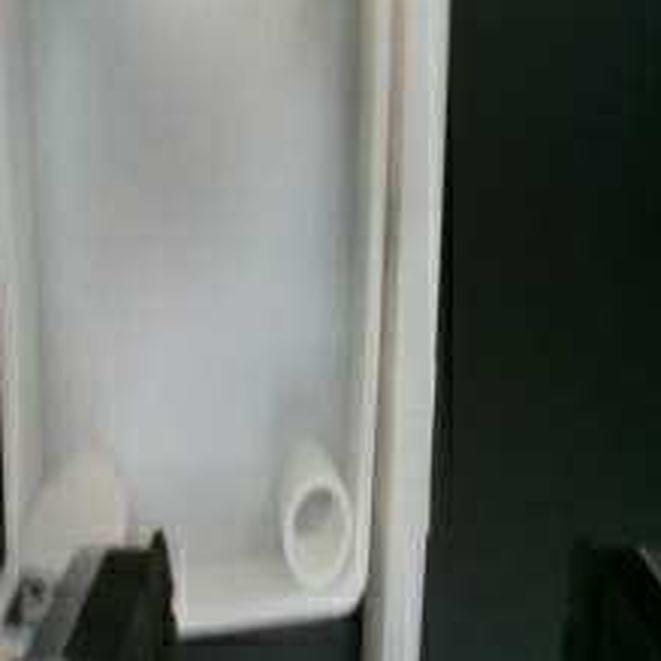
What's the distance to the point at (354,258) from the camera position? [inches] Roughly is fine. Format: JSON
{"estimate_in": 9}

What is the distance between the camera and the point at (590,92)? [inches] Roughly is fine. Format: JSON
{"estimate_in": 10}

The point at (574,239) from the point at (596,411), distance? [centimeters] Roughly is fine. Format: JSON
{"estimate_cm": 7}

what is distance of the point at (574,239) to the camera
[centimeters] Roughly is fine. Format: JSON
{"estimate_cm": 28}

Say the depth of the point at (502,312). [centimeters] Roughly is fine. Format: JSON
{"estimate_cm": 27}

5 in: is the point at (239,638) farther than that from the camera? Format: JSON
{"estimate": true}

